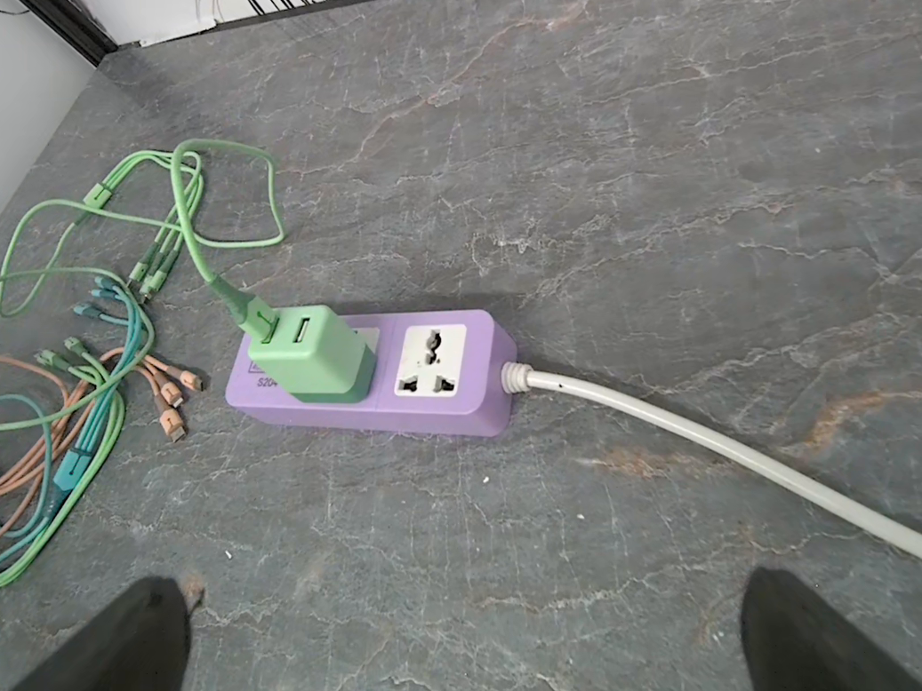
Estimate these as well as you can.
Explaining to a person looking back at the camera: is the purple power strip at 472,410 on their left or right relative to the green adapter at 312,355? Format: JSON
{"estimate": "left"}
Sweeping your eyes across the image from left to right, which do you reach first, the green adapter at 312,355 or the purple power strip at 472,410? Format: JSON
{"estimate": "the green adapter"}
